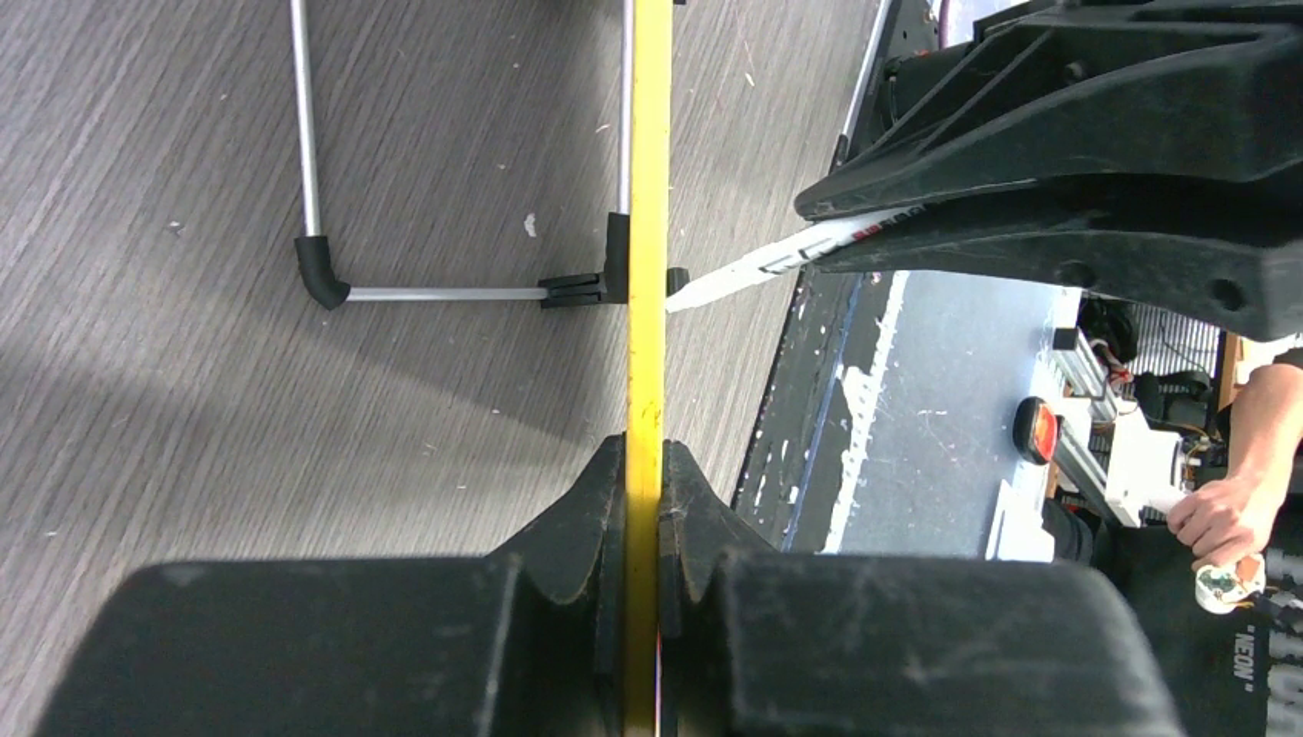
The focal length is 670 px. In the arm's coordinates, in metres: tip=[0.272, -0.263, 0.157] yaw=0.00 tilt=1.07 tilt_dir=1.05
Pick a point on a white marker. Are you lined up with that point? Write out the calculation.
White marker: at (779, 257)
Going straight down, the gripper lands at: (392, 416)
Error right in the picture ≈ 0.070 m
Error up in the picture ≈ 0.054 m
Picture right, in the arm's axes = (cos(yaw), sin(yaw)) = (cos(0.00), sin(0.00)) = (1.000, 0.000)
Picture up, in the arm's axes = (-sin(yaw), cos(yaw)) = (0.000, 1.000)
Move = error right * picture right + error up * picture up = 0.070 * (1.000, 0.000) + 0.054 * (0.000, 1.000) = (0.070, 0.054) m
Goal = tip + move = (0.272, -0.263) + (0.070, 0.054) = (0.342, -0.209) m
Length of the move = sqrt(0.070^2 + 0.054^2) = 0.088 m
Lined up (within 0.02 m)? 0.088 >= 0.02, so no
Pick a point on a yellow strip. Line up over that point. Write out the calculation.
Yellow strip: at (653, 31)
Going straight down, the gripper lands at: (392, 416)
Error right in the picture ≈ -0.029 m, ignoring height (the point only appears right of the landing spot because of the viewpoint)
Error up in the picture ≈ 0.072 m
Picture right, in the arm's axes = (cos(yaw), sin(yaw)) = (cos(0.00), sin(0.00)) = (1.000, 0.000)
Picture up, in the arm's axes = (-sin(yaw), cos(yaw)) = (0.000, 1.000)
Move = error right * picture right + error up * picture up = -0.029 * (1.000, 0.000) + 0.072 * (0.000, 1.000) = (-0.029, 0.072) m
Goal = tip + move = (0.272, -0.263) + (-0.029, 0.072) = (0.243, -0.191) m
Length of the move = sqrt((-0.029)^2 + 0.072^2) = 0.078 m
Lined up already (within 0.02 m)? 0.078 >= 0.02, so no
